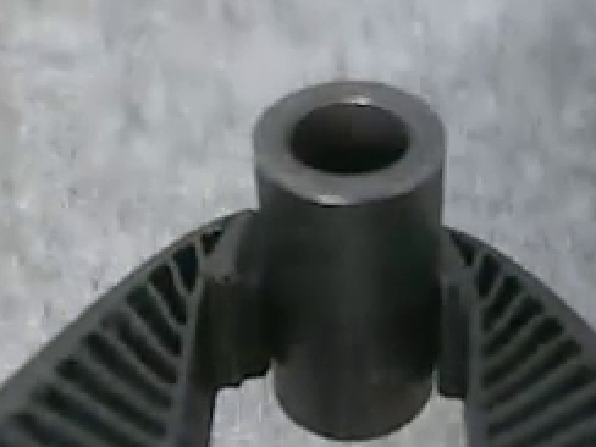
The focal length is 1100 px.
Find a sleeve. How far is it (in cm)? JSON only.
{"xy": [348, 247], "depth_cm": 11.3}
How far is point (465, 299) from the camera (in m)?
0.12
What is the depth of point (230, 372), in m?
0.12
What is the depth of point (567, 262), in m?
0.27
